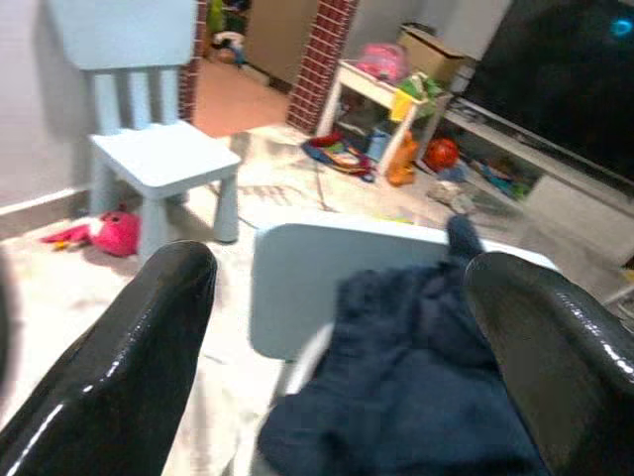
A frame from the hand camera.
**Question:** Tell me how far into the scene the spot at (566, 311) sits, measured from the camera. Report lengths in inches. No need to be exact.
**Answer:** 3 inches

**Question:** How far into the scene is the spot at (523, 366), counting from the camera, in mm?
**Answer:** 80 millimetres

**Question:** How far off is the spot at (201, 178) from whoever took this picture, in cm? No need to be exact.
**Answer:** 102 centimetres

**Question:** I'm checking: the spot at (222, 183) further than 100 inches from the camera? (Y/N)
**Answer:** N

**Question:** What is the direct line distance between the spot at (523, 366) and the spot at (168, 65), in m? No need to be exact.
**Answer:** 1.18 metres

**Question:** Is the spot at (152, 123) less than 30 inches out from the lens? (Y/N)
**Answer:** N

